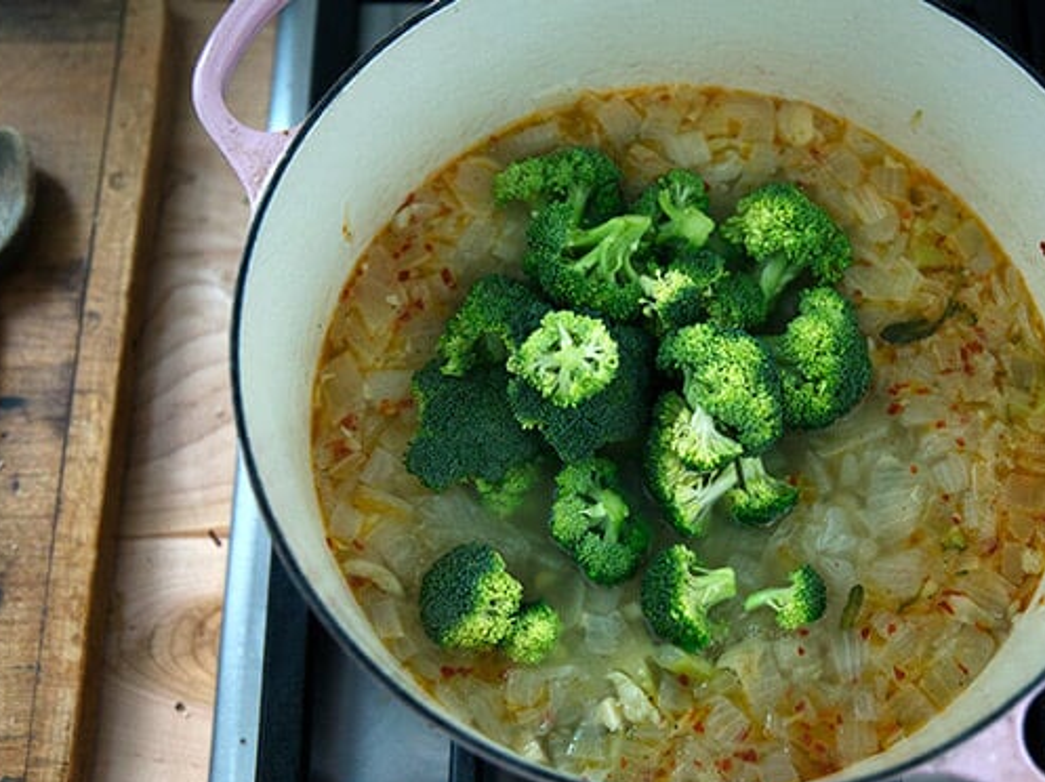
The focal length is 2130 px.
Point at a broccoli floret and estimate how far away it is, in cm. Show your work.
Location: (821, 360)
Edge pixels: (816, 427), (827, 289)
Apparent span = √((827 - 816)² + (427 - 289)²) = 138 px
Actual span ≈ 4.7 cm
Depth = focal length · actual span / apparent span = 2130 · 4.7 / 138 = 72.5 cm
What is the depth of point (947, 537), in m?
0.72
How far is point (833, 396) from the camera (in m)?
0.72
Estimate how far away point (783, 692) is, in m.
0.71
